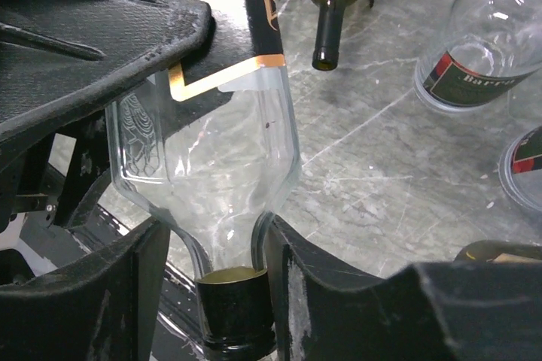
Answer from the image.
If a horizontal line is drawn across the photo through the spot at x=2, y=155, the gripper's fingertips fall below it.
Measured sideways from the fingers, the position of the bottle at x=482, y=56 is 21.2 centimetres right.
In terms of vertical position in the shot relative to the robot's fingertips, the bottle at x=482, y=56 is further up.
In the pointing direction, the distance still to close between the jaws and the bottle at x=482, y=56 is 16.6 centimetres.
